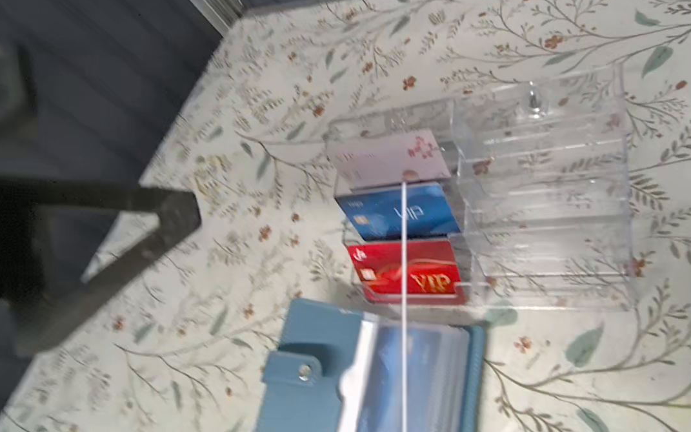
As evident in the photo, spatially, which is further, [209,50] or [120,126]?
[209,50]

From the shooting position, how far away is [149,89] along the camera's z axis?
0.72m

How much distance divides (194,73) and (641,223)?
0.71 m

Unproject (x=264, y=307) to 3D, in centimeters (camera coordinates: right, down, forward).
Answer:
(-7.3, 8.1, 42.7)

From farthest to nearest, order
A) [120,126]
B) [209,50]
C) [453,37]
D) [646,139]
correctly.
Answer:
1. [209,50]
2. [120,126]
3. [453,37]
4. [646,139]

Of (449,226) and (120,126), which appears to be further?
(120,126)

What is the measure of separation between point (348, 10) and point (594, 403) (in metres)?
0.52

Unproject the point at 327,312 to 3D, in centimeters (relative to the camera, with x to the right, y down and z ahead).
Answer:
(-1.2, 6.9, 33.9)

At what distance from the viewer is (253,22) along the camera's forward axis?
0.72 metres

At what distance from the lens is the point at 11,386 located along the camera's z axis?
63.2cm

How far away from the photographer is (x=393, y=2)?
21.33 inches

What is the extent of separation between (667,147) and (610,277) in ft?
0.34

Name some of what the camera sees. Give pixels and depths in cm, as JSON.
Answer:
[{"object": "card holder", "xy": [306, 405], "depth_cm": 31.4}]

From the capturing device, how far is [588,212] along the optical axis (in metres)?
0.29

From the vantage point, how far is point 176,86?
755mm

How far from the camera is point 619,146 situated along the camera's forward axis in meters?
0.30

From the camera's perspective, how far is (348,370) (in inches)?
12.58

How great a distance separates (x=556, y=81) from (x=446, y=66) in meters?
0.12
